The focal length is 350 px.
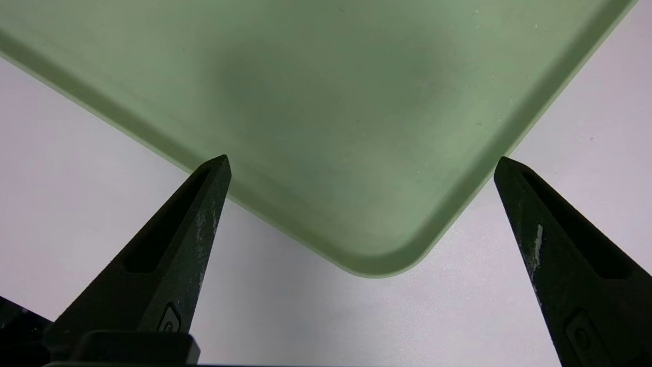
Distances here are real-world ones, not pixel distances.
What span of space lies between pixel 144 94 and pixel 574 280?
0.199 meters

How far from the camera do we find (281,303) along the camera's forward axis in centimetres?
22.1

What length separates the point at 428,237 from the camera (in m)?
0.203

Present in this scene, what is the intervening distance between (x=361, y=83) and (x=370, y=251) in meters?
0.098

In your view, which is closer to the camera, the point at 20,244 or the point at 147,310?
the point at 147,310

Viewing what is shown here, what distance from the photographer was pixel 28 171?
19.7cm

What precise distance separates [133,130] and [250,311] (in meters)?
0.128

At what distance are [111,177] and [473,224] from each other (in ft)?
0.699

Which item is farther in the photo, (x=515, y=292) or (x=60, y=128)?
(x=515, y=292)

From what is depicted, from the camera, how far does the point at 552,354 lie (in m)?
0.233

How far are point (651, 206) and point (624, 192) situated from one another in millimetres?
21

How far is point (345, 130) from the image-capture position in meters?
0.190

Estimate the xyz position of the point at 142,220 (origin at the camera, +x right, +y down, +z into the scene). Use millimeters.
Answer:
(-108, 22, 206)

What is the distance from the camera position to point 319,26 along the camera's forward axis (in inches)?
6.94

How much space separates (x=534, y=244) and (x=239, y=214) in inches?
6.12

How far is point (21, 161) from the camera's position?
0.196 meters

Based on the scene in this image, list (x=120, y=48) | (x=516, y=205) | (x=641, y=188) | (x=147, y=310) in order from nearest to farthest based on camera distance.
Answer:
(x=147, y=310) < (x=516, y=205) < (x=120, y=48) < (x=641, y=188)

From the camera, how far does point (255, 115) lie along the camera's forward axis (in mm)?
188

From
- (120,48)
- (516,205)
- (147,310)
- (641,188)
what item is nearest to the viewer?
(147,310)

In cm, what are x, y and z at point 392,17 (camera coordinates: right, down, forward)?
(3.4, -8.5, 17.5)

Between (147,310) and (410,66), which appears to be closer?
(147,310)

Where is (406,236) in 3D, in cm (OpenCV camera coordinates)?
(4.8, 3.2, 20.7)

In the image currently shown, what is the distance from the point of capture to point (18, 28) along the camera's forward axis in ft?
0.577
